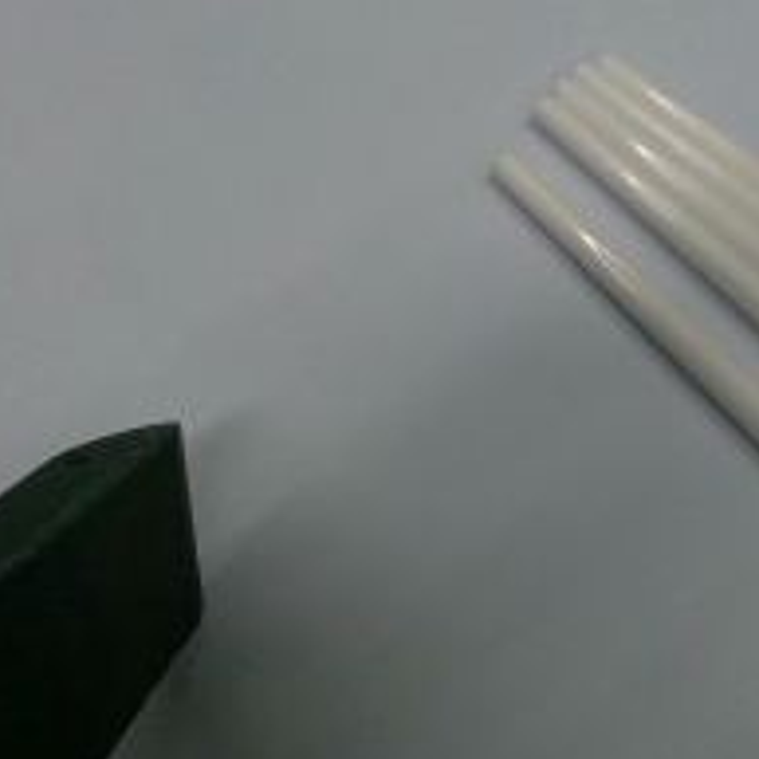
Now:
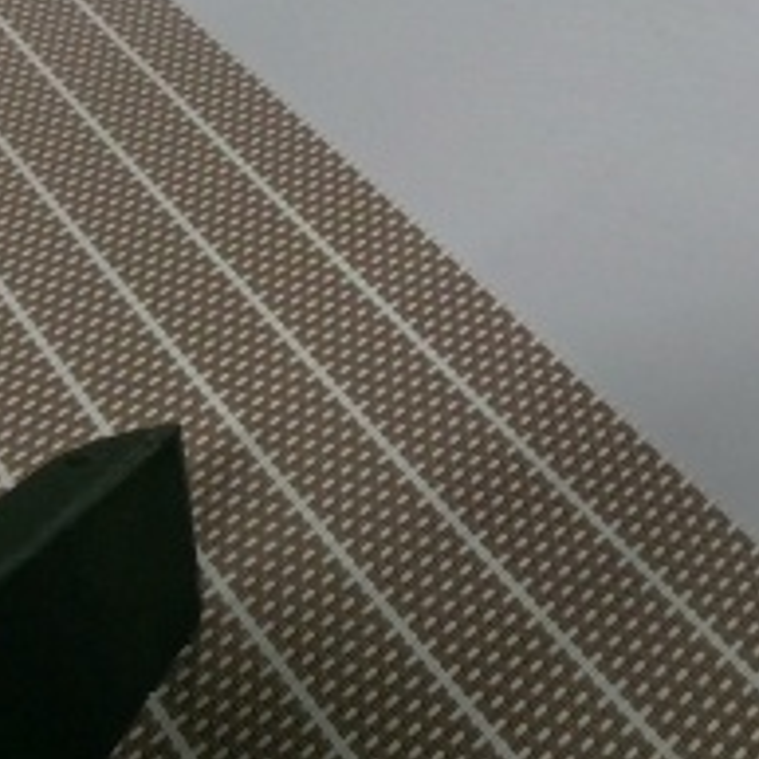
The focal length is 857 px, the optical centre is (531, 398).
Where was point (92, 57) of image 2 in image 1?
out of view
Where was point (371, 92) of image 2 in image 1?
out of view
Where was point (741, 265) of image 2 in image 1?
out of view
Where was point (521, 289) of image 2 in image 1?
out of view
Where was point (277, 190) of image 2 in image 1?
out of view
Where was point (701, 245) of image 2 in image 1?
out of view
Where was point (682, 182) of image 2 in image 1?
out of view
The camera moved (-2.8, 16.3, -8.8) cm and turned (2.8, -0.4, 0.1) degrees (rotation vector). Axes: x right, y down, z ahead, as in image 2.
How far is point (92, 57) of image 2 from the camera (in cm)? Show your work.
In image 1: out of view, so can't triangulate
Depth by eye ≈ 14.5 cm
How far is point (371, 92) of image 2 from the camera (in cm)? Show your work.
In image 1: out of view, so can't triangulate
Depth by eye ≈ 14.2 cm
